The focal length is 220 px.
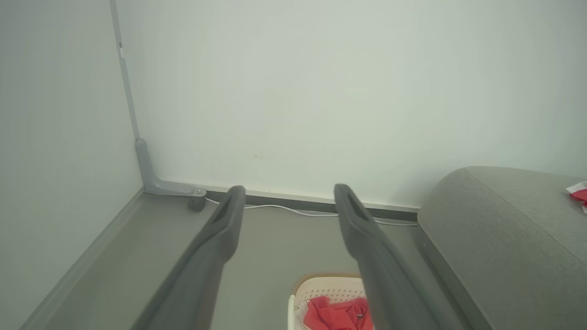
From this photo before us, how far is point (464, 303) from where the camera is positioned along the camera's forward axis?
552mm

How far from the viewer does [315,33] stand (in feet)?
1.911

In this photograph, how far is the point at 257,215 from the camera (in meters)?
0.835

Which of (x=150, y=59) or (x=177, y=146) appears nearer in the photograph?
(x=150, y=59)

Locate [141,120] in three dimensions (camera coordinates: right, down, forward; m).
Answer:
(-0.491, -0.174, 0.693)

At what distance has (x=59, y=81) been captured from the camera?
0.410 m

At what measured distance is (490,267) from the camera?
482 millimetres

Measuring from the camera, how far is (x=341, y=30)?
0.579 metres

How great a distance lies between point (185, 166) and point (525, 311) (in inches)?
38.26

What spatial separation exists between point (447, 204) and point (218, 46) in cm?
78.7

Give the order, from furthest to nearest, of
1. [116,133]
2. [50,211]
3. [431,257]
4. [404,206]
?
1. [404,206]
2. [431,257]
3. [116,133]
4. [50,211]

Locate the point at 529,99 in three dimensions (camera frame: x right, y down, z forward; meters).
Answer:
(0.745, -0.240, 0.666)

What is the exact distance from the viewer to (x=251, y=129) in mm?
725

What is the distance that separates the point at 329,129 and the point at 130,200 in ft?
2.251

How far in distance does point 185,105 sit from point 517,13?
96.4 cm

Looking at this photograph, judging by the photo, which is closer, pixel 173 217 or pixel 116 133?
pixel 116 133

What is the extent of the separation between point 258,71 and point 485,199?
0.686 metres

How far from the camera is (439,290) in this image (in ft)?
2.149

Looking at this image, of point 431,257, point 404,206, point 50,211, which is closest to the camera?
point 50,211

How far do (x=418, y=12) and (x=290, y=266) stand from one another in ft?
2.566

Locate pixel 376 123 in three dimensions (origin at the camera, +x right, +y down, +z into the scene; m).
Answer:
(0.262, -0.168, 0.716)

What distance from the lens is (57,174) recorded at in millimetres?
436
